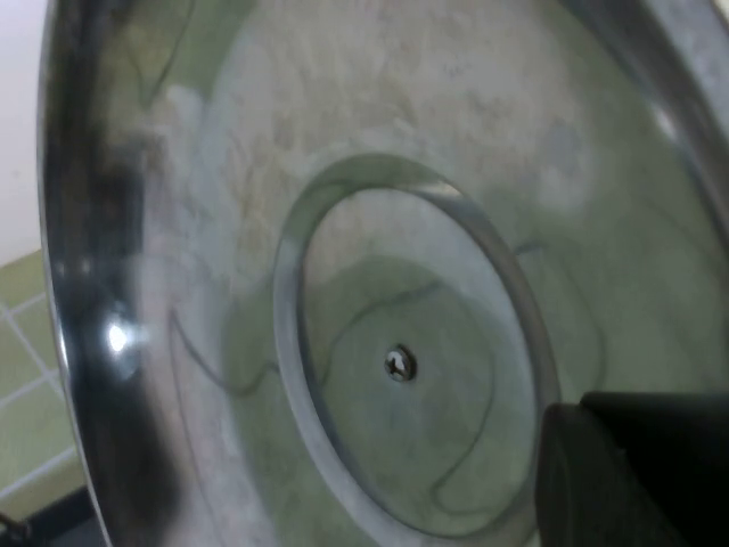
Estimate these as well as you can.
In this image, the depth of the surface at [19, 358] is roughly 0.356 metres.
The estimated depth of the surface at [24, 336] from the camera is 0.363 metres.
The distance between the camera and the surface at [29, 367] comes out to 0.354 metres.
The surface at [41, 496] is at a depth of 0.321 metres.
The surface at [54, 402] lies at roughly 0.347 metres from the camera.
In camera coordinates, the surface at [608, 519] has a depth of 0.078 metres.
The distance from the camera to the surface at [48, 419] is 0.342 metres.
